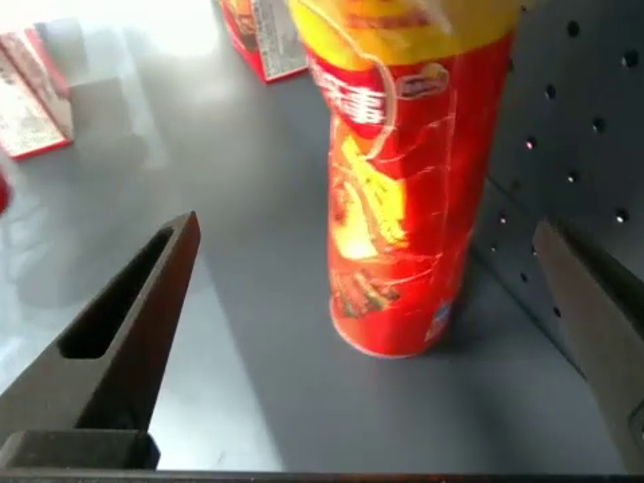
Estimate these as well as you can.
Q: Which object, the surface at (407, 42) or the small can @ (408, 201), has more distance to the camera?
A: The small can @ (408, 201)
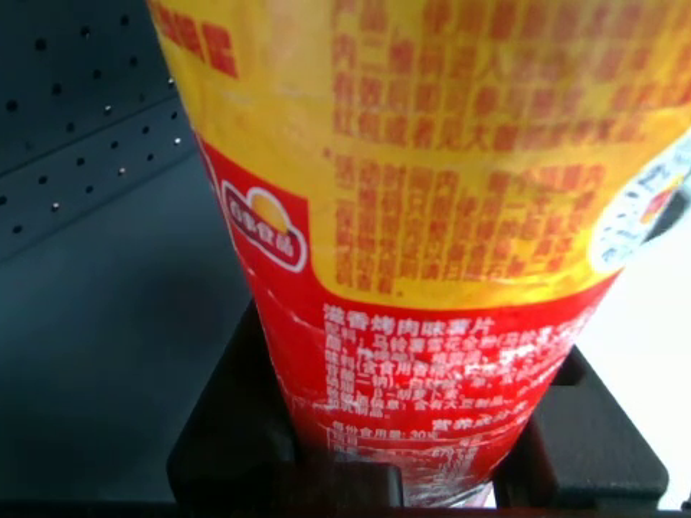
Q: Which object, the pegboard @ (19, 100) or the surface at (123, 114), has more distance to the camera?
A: The surface at (123, 114)
